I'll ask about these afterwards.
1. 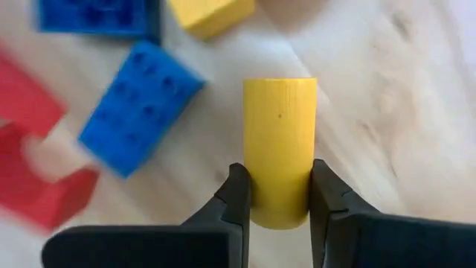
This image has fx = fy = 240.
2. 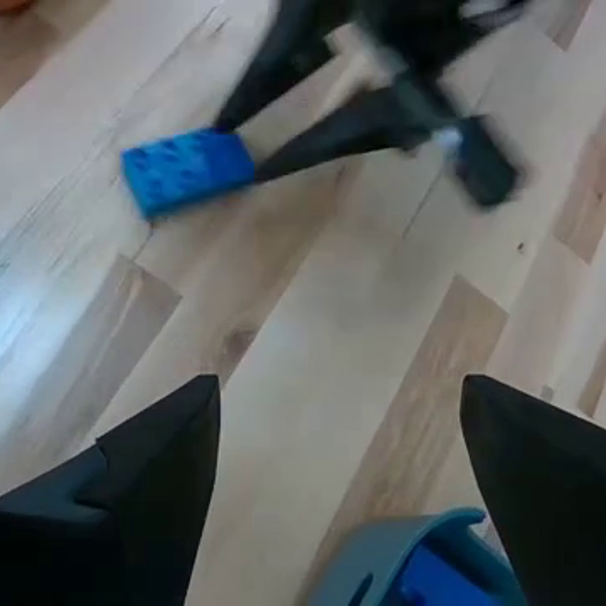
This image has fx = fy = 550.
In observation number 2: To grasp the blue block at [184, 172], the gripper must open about 0.036 metres.
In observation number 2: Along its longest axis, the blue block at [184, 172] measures 0.065 metres.
